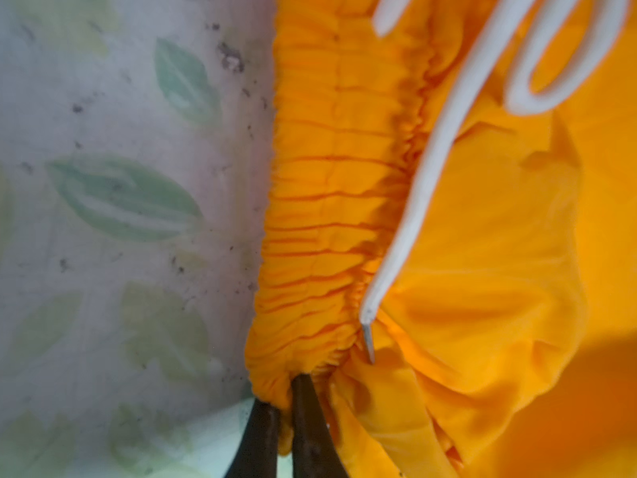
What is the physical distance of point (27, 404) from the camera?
0.065 metres

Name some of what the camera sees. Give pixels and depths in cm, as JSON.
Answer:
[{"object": "orange shorts", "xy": [494, 247], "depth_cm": 9.1}]

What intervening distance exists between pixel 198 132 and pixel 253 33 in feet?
0.097

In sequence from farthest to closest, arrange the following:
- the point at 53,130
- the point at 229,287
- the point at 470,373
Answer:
the point at 470,373, the point at 229,287, the point at 53,130

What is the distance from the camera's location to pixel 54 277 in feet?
0.203

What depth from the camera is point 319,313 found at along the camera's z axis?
0.094 m

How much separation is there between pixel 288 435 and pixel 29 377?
75 mm

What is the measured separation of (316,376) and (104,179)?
0.090m

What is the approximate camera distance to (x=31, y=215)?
0.188 feet

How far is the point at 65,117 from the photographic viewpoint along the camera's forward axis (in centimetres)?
5.7

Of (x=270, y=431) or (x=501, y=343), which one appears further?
(x=501, y=343)

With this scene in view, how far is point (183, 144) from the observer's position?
69mm

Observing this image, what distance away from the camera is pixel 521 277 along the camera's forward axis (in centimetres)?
9.9

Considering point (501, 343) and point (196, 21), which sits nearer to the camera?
point (196, 21)

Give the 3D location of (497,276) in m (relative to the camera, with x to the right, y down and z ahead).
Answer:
(0.058, 0.011, 0.097)

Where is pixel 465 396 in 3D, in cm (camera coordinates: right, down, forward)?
(5.5, 5.5, 11.1)

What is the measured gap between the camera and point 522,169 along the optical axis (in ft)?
0.275
